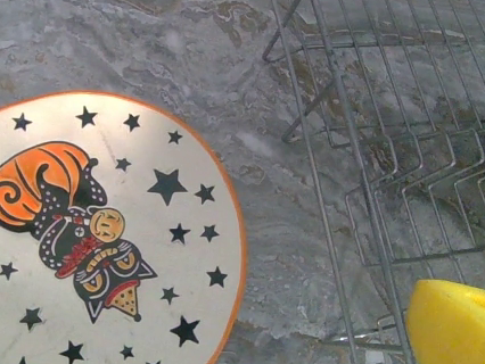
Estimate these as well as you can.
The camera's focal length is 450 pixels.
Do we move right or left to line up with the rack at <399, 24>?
right
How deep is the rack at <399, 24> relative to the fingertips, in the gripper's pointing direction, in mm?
388 mm
